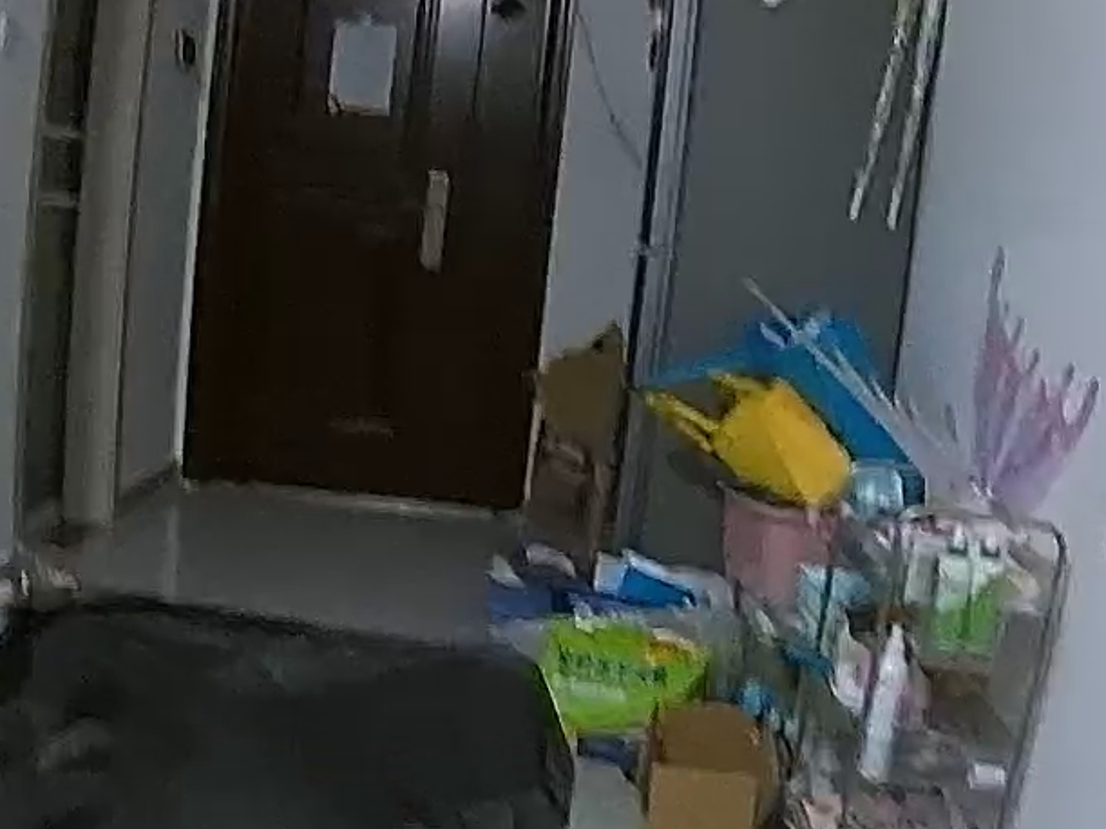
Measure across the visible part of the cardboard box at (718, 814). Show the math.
True size ≈ 16.9 cm
Endpoints: (645, 809), (763, 818)
Apparent size = sqrt((763 - 645)^2 + (818 - 809)^2) = 118 px
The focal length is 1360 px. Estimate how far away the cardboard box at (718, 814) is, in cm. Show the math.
Depth = focal length * true size / apparent size = 1360 * 16.9 / 118 = 194.8 cm
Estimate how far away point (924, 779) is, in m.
1.83
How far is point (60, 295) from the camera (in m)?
3.54
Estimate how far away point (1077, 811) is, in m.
1.59
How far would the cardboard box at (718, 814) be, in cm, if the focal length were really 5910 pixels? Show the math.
Depth = focal length * true size / apparent size = 5910 * 16.9 / 118 = 846.4 cm
